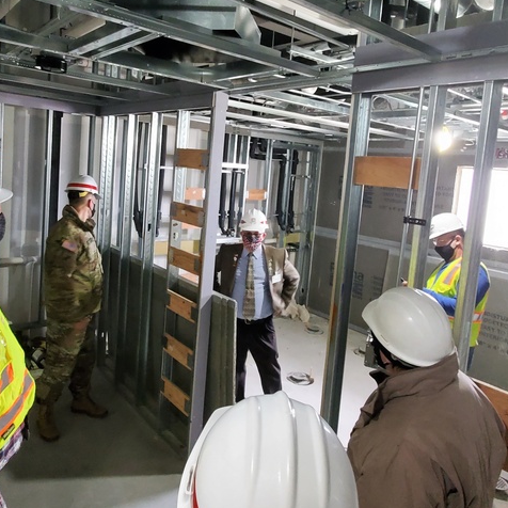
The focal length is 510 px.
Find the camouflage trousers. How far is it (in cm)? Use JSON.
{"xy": [67, 360], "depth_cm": 312.1}
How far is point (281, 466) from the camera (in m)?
1.116
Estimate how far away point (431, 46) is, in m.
1.838
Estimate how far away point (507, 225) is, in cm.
428.2
